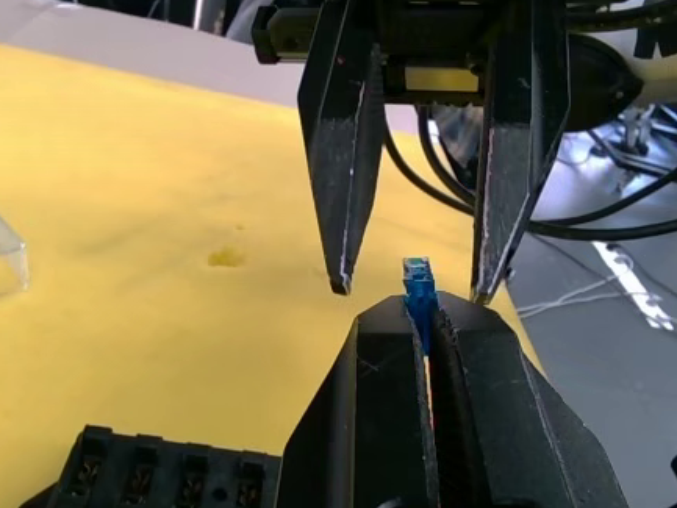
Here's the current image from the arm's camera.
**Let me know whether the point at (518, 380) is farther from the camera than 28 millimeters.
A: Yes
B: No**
A

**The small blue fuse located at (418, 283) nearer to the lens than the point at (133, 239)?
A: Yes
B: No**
A

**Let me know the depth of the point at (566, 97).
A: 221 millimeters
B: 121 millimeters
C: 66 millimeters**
B

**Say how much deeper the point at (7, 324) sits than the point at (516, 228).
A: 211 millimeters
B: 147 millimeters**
B

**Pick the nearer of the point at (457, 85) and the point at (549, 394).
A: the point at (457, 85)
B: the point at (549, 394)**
B

